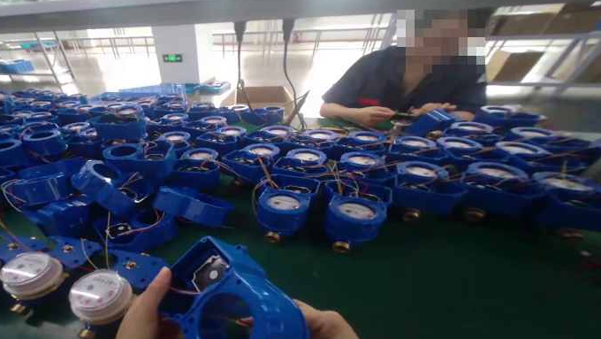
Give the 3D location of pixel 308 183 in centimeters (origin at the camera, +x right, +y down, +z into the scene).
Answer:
(1.2, 3.6, 58.9)

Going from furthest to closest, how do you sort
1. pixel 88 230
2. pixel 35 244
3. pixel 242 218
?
pixel 242 218 > pixel 88 230 > pixel 35 244

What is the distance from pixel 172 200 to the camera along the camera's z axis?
47.6 cm

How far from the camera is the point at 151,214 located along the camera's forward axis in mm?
469

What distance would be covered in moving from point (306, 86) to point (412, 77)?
745.6cm

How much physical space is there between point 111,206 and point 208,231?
0.199 m

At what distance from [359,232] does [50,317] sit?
19.90 inches

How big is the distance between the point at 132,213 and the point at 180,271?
26.3 cm

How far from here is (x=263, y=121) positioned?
3.608 ft

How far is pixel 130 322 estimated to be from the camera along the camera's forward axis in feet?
0.708

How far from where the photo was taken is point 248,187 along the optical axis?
642mm

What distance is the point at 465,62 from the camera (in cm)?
103.9

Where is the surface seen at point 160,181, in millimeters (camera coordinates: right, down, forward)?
(-281, 31, 535)

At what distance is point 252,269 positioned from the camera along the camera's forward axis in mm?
265

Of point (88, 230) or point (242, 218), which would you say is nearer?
point (88, 230)

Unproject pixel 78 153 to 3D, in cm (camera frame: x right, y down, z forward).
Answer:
(-57.5, -6.5, 62.8)

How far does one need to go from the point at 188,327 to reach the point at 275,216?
28.7cm

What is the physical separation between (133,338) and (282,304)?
0.143 m

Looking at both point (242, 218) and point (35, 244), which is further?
point (242, 218)

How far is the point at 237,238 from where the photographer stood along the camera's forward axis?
20.70 inches

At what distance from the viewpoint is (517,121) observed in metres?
1.019

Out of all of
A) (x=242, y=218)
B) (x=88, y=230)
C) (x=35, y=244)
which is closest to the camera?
(x=35, y=244)
